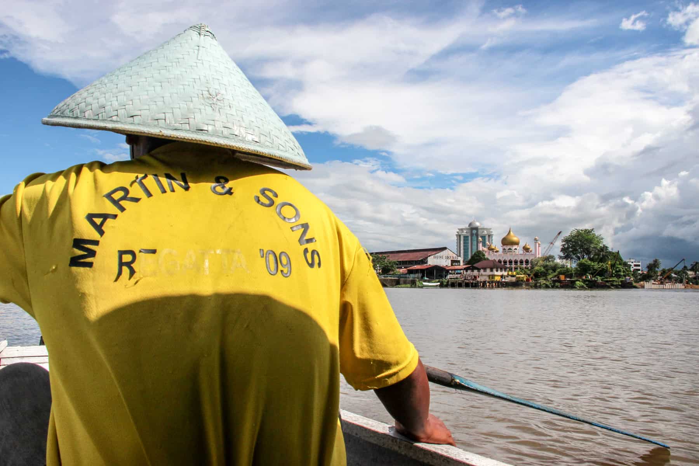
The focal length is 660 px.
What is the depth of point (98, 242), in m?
1.777
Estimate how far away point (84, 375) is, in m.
1.777
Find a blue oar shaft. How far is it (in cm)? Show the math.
Location: (485, 390)
Endpoints: (425, 369), (668, 447)
Size in the image = sqrt((668 - 425)^2 + (447 - 369)^2) = 255 px
Real size ≈ 75.0 cm
Distance from the camera = focal length * real size / size in the image = 660 * 75.0 / 255 = 194.1 cm
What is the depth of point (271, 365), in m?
1.782
